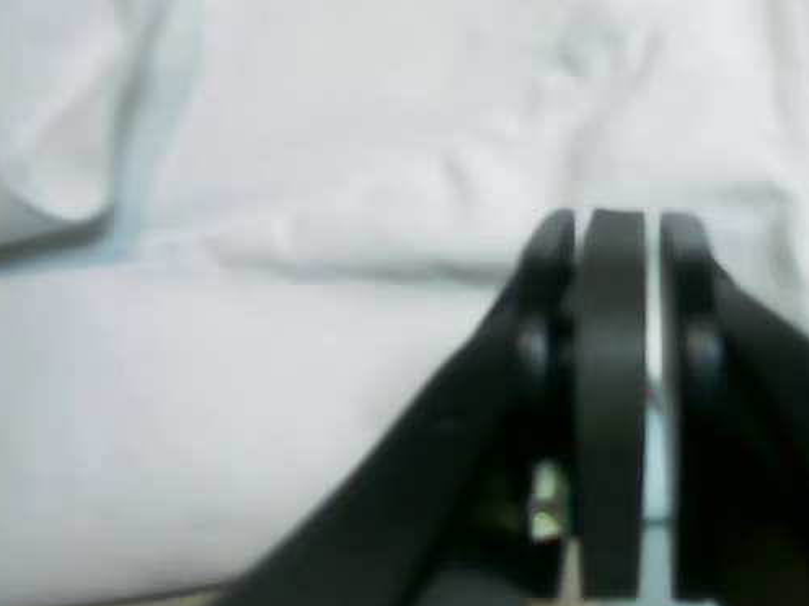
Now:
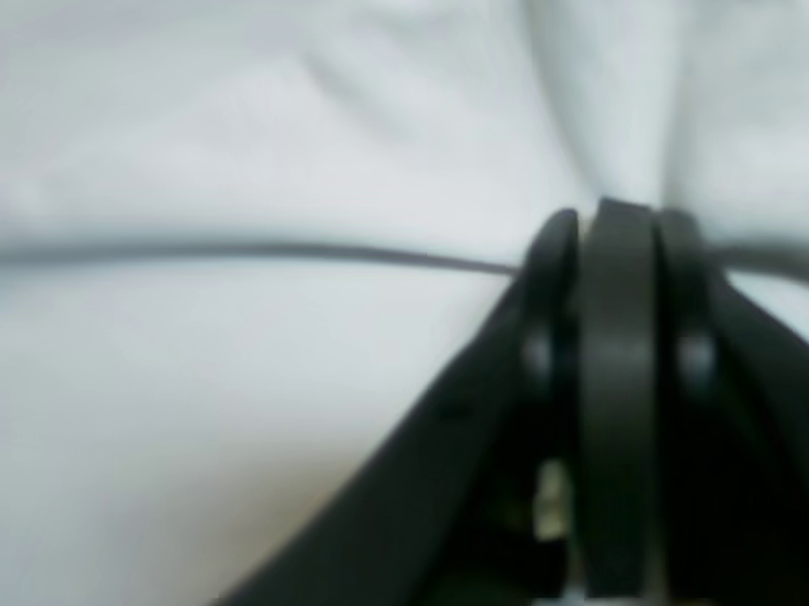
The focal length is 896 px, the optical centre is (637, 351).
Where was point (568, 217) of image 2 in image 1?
moved
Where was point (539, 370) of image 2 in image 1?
on the gripper
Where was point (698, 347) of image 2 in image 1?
on the gripper
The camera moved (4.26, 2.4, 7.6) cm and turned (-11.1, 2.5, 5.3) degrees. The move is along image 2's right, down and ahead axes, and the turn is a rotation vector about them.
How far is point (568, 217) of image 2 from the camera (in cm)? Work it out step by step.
Same point in image 1: it moved, so can't triangulate
Depth by eye ≈ 11.5 cm
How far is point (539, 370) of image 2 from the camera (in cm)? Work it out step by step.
Same point in image 1: it moves with the camera, so can't triangulate
Depth by eye ≈ 9.2 cm
